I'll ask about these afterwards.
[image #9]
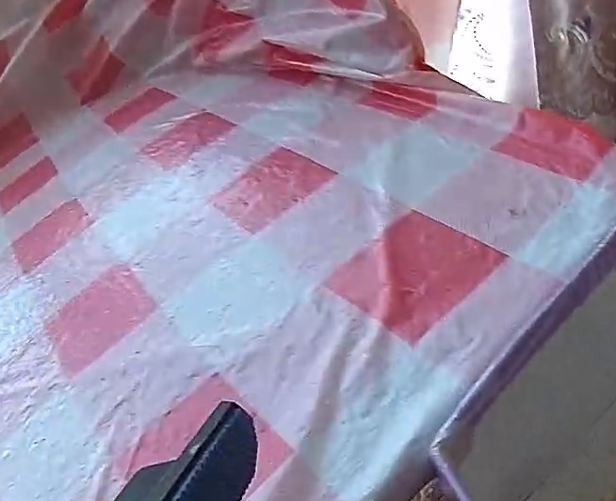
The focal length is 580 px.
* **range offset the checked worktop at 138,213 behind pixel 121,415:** 11.3 centimetres.
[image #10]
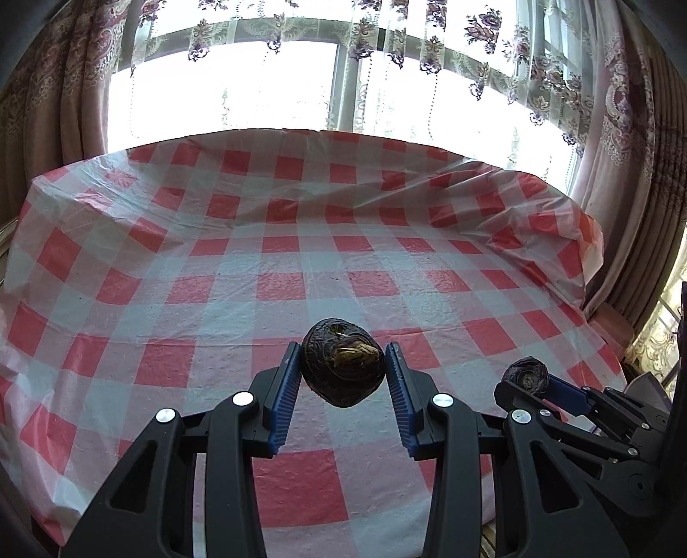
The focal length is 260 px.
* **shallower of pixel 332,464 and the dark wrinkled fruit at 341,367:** The dark wrinkled fruit at 341,367.
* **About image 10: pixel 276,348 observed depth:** 23.0 centimetres.
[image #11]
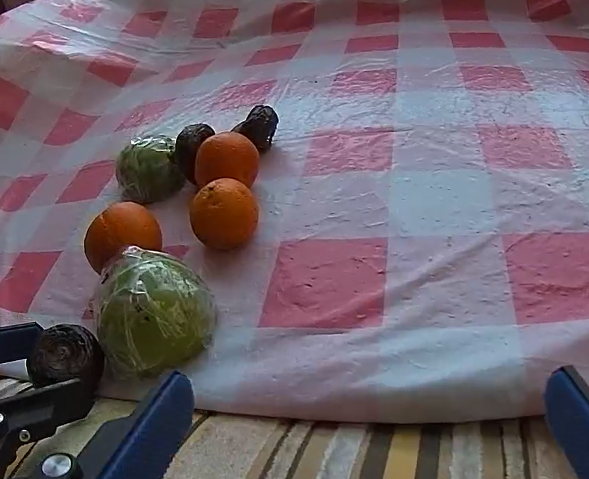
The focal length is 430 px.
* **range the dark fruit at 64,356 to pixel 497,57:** 41.8 centimetres.
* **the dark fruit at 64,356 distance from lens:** 17.9 centimetres.
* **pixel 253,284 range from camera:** 21.3 centimetres.
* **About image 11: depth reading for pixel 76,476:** 6.8 centimetres.
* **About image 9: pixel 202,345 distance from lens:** 23.9 centimetres.
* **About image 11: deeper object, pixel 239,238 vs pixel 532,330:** Pixel 239,238.
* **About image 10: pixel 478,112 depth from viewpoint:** 57.7 centimetres.
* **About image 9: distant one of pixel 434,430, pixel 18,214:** Pixel 18,214.
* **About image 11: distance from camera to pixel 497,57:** 35.8 centimetres.
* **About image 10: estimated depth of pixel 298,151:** 50.0 centimetres.
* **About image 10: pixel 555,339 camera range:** 27.2 centimetres.
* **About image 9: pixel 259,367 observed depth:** 22.0 centimetres.
